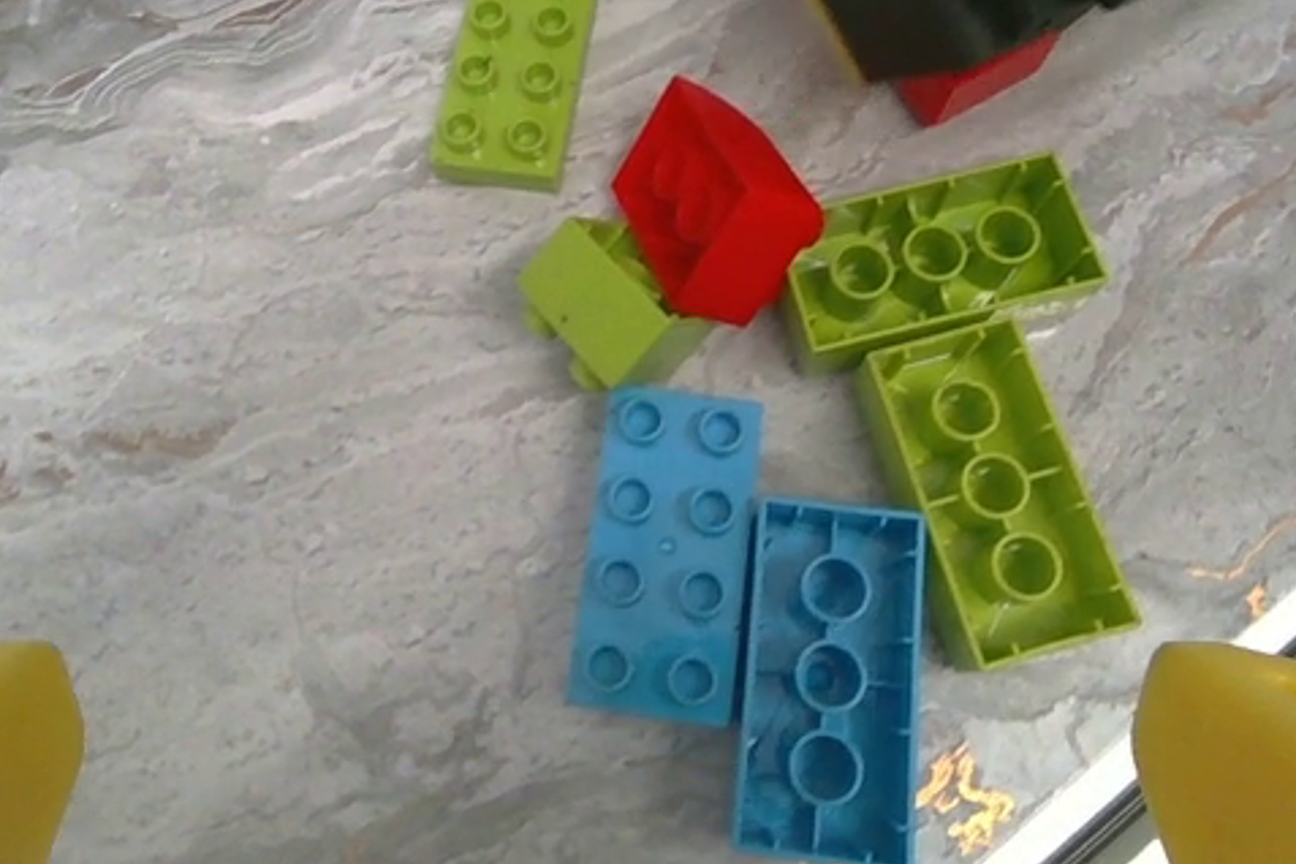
<question>Working right-to-left across the frame, which of the green brick seen at (1028, 585) and the blue brick seen at (667, 566) gets handled last, the green brick seen at (1028, 585) or the blue brick seen at (667, 566)?</question>
<answer>The blue brick.</answer>
<question>Discarding the one that sits lower in the picture, which of the red lego seen at (721, 213) or the green brick seen at (1028, 585) is kept?</question>
<answer>The red lego.</answer>
<question>If the red lego seen at (721, 213) and the green brick seen at (1028, 585) were packed in a box in reverse order from how the photo shows them, which side would the red lego seen at (721, 213) be on, right or left?</question>
<answer>Right.</answer>
<question>If detections are sorted by top-left-origin y in descending order, which comes first, the red lego seen at (721, 213) or the blue brick seen at (667, 566)?</question>
<answer>The blue brick.</answer>
